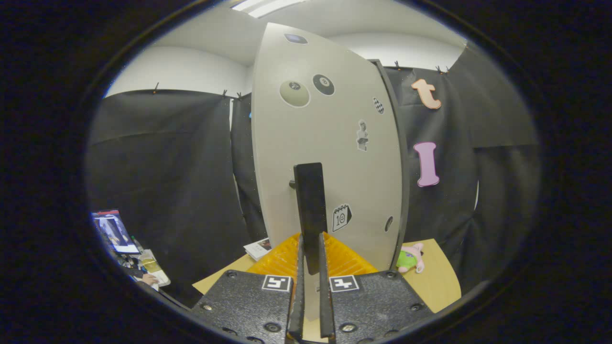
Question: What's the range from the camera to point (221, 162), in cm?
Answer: 101 centimeters.

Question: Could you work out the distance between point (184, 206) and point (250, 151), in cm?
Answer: 68 centimeters.

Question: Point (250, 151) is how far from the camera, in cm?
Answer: 109 centimeters.

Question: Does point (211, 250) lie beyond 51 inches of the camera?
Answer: No.

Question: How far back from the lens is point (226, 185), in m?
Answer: 1.03 meters.

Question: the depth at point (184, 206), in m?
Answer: 0.72 meters.

